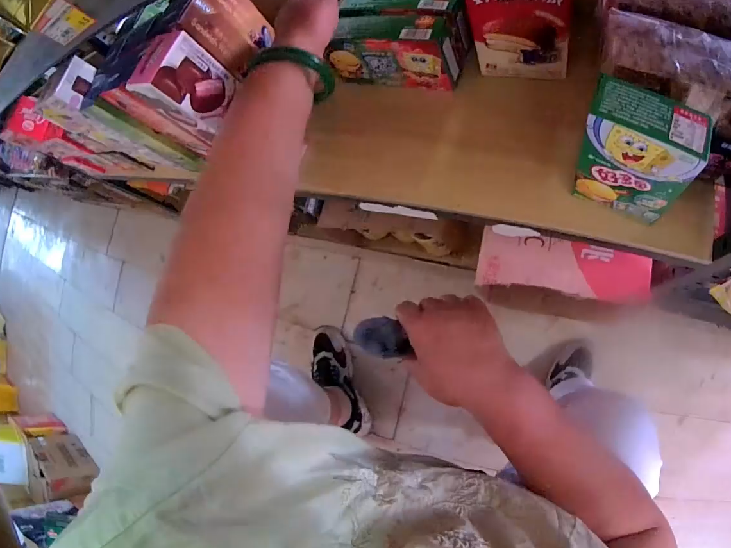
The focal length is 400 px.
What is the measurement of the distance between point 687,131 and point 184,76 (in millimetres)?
392

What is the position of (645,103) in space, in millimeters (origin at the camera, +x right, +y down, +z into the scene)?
(180, -117, 195)

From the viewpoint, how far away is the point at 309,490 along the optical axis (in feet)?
0.72

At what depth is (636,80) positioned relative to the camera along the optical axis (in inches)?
8.27

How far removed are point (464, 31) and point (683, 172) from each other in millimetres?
300

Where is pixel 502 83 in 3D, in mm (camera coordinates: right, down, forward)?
(148, -220, 394)

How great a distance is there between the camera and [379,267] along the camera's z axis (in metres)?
0.95

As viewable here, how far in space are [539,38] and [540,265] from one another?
284mm

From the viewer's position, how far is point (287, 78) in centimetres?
29.2

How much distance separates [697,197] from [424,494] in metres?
0.39

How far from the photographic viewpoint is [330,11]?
0.30 metres

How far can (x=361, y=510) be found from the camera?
225mm

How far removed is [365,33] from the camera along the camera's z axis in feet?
1.22

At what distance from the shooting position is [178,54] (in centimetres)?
27.0

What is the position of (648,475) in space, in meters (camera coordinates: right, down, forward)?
(0.271, 0.205, 0.279)

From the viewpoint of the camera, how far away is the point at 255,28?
402 mm
